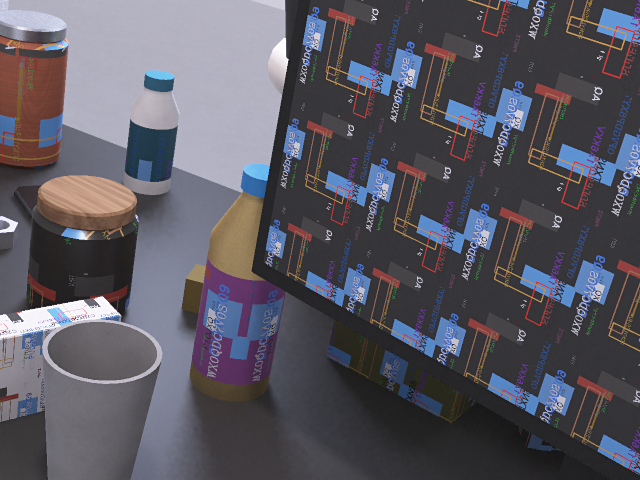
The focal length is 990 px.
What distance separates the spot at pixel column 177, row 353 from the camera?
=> 77.9cm
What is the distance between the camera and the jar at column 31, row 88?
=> 100.0cm
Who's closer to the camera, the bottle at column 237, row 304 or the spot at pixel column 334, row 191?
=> the spot at pixel column 334, row 191
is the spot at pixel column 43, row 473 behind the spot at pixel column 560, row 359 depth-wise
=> yes
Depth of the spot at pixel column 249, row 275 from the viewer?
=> 69.0cm
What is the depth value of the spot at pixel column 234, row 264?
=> 68.8cm
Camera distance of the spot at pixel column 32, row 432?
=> 66.1cm
